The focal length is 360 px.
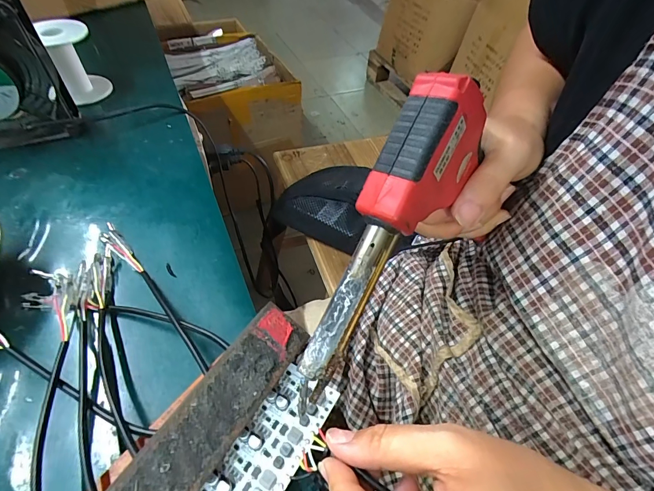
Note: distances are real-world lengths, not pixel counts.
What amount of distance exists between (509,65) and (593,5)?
11.7 centimetres

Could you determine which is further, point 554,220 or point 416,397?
point 416,397

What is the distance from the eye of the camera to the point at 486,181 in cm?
20.7

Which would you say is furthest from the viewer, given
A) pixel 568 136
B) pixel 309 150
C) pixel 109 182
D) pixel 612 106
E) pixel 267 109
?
pixel 267 109

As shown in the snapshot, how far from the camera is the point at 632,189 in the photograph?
18.4 centimetres

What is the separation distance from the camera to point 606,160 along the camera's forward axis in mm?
193

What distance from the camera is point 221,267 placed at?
285 mm

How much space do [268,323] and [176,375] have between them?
0.259 feet

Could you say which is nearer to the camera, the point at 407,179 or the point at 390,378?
the point at 407,179

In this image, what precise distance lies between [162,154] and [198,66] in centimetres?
83.9

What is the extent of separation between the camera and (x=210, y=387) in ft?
0.598

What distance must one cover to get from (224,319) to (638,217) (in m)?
0.252

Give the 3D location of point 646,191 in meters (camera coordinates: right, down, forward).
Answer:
(0.158, -0.027, 0.178)

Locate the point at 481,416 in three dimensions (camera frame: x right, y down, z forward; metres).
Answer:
(0.105, 0.117, 0.245)

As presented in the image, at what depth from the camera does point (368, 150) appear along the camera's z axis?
75.5cm

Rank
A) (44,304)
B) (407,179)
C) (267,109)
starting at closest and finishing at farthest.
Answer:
(407,179), (44,304), (267,109)

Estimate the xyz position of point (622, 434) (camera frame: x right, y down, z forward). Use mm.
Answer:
(153, 98, 186)

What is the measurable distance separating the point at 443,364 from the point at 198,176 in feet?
0.897

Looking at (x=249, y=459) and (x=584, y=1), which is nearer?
(x=249, y=459)

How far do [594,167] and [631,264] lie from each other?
5.7 cm

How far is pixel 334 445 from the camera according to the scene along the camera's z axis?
0.174 m

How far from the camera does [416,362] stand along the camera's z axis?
294mm

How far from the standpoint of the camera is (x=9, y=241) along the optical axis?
0.929ft
